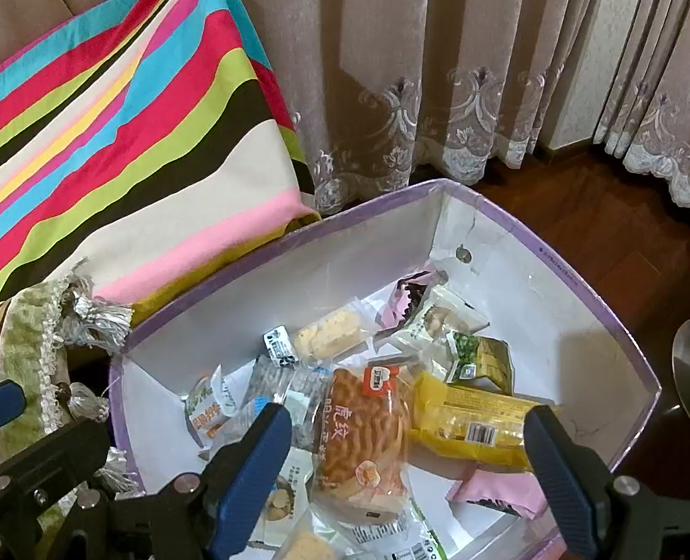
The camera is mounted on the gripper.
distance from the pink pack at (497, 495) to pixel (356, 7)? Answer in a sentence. A straight line from the pink pack at (497, 495) to pixel (356, 7) would be 751 millimetres long.
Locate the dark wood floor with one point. (615, 224)
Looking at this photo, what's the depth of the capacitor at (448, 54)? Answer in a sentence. I can't answer that: there isn't a capacitor in the photo.
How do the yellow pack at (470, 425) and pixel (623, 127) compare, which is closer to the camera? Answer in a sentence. From the camera's viewpoint, the closer of the yellow pack at (470, 425) and pixel (623, 127) is the yellow pack at (470, 425).
